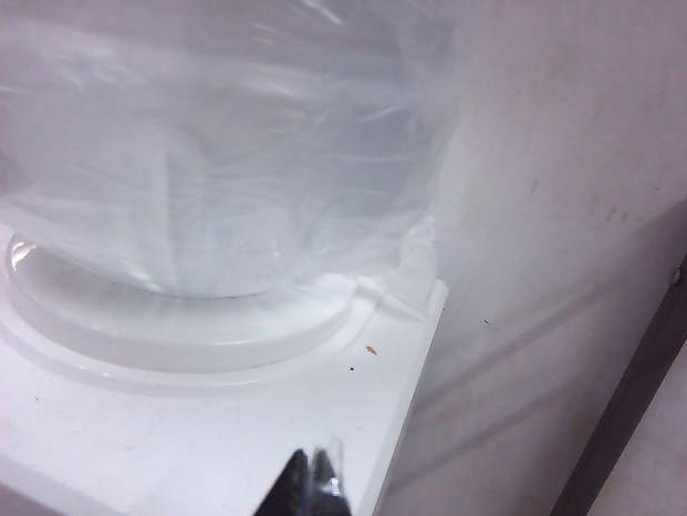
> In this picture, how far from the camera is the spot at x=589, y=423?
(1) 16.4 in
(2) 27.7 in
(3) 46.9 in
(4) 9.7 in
1
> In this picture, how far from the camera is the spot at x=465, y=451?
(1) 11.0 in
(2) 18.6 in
2
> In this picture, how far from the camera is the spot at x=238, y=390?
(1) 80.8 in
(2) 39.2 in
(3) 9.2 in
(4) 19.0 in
3
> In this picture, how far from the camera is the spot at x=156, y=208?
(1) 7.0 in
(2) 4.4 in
1
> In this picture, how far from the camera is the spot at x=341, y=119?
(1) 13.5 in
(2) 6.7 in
2
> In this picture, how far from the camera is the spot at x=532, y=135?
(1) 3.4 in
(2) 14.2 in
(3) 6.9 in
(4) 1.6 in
2
